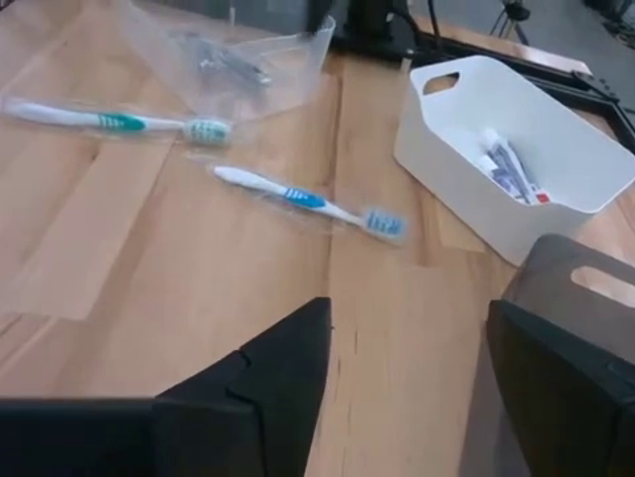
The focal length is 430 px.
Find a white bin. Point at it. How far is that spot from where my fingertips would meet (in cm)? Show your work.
Where the fingertips would meet: at (419, 314), depth: about 10.9 cm
White bin: at (580, 164), depth: about 41.5 cm
Forward = object depth - fingertip depth = 41.5 - 10.9 = 30.6 cm
Right of the fingertips: about 18.6 cm
Down from the fingertips: about -9.2 cm
Straight-line distance = sqrt(forward^2 + right^2 + down^2) = sqrt(30.6^2 + 18.6^2 + (-9.2)^2) = 37.0 cm
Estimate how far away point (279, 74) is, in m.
0.38
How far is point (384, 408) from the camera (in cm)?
25.7
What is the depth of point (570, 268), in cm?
28.8
